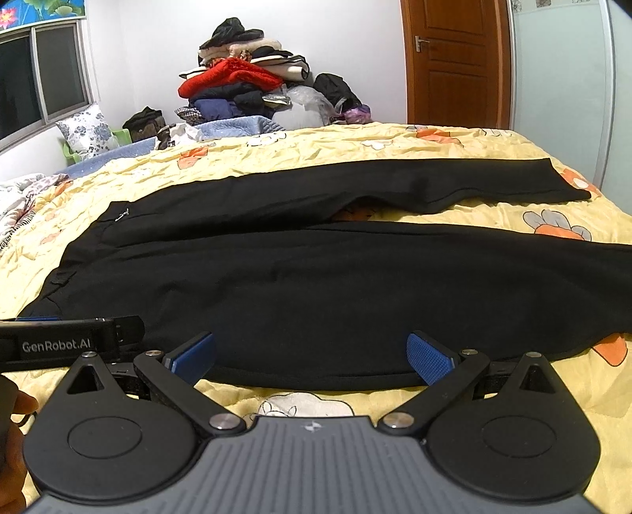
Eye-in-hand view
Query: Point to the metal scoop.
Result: I can't find the metal scoop in this picture.
Query: What's the distance from my viewpoint to the brown door?
Result: 1.848 meters, roughly.
Query: Let me know the depth of the floral pillow.
Result: Roughly 1.694 meters from the viewpoint.
Query: How far is the spot at pixel (366, 239) from where the picture was taken?
Result: 0.286 meters from the camera.
